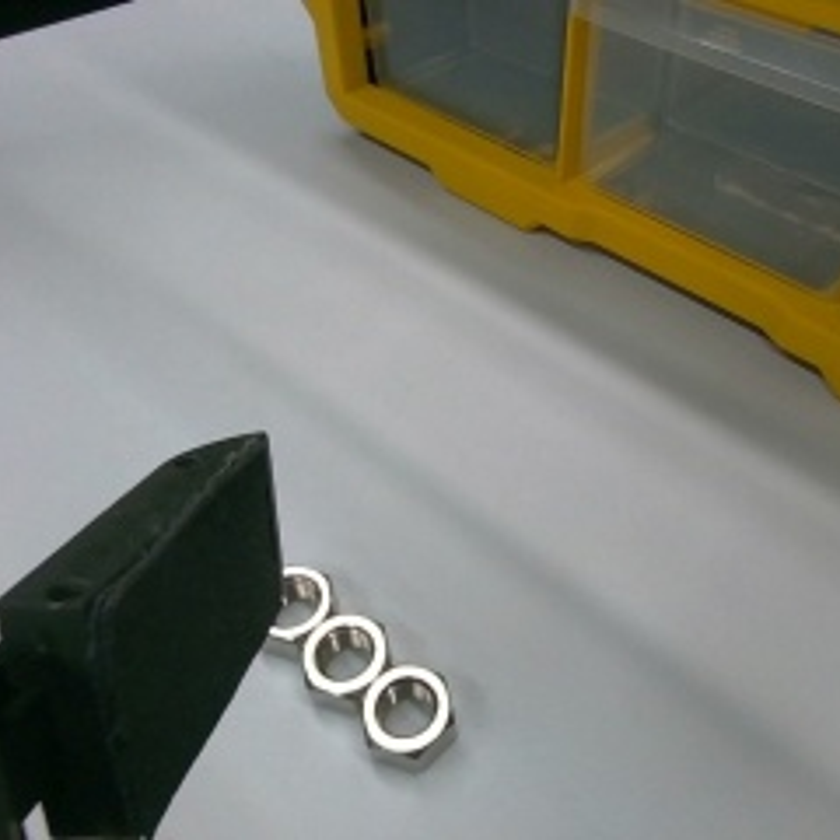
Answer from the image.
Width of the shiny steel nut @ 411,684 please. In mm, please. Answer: I'd say 21 mm.
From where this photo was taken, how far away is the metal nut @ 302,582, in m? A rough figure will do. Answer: The camera is 0.20 m from the metal nut @ 302,582.
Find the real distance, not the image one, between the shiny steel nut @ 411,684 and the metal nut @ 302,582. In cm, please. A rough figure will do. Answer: 4 cm or so.
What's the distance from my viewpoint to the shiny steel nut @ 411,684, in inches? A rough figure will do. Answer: Close to 7 in.
